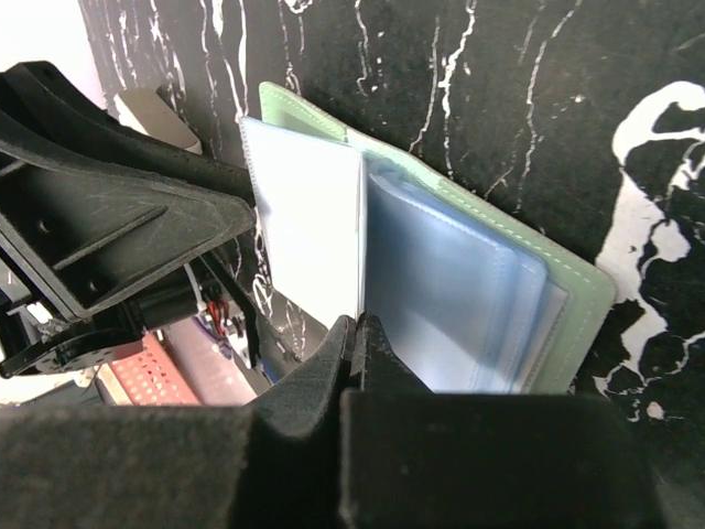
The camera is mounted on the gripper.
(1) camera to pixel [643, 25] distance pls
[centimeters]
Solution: Pixel [643, 25] sits about 8.6 cm away.
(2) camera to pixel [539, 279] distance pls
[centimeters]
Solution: Pixel [539, 279] sits about 11.8 cm away.
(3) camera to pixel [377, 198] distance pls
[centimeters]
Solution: Pixel [377, 198] sits about 15.8 cm away.
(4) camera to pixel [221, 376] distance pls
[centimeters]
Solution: Pixel [221, 376] sits about 54.9 cm away.
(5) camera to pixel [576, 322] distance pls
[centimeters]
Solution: Pixel [576, 322] sits about 11.5 cm away.
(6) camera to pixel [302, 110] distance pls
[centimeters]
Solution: Pixel [302, 110] sits about 18.5 cm away.
